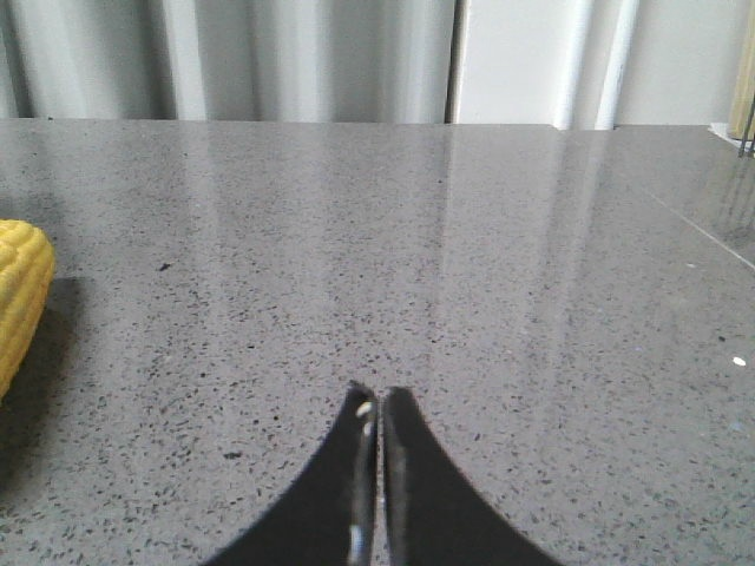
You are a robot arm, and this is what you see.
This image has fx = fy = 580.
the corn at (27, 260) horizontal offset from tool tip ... 6 in to the left
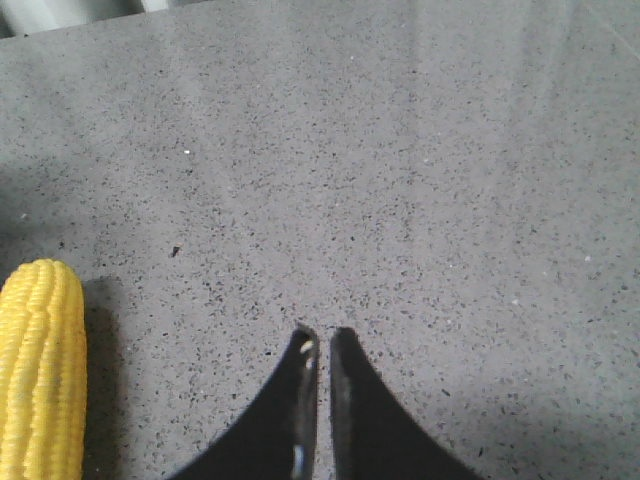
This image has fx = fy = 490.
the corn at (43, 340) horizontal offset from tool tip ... 5 in to the left
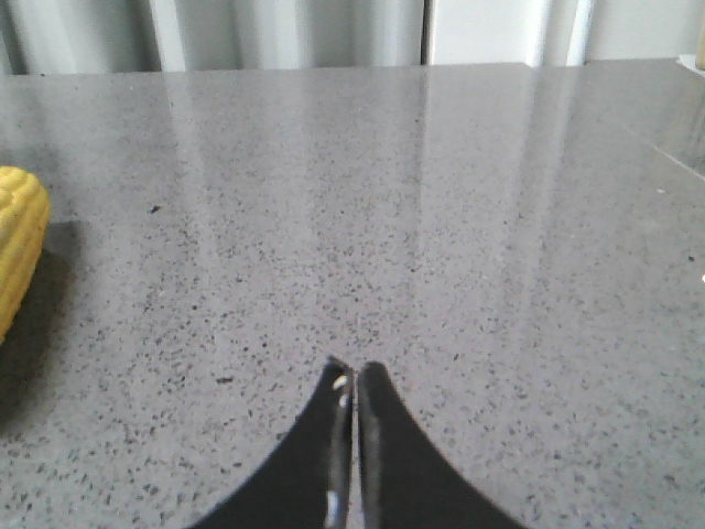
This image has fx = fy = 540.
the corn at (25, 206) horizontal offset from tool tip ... 6 in to the left
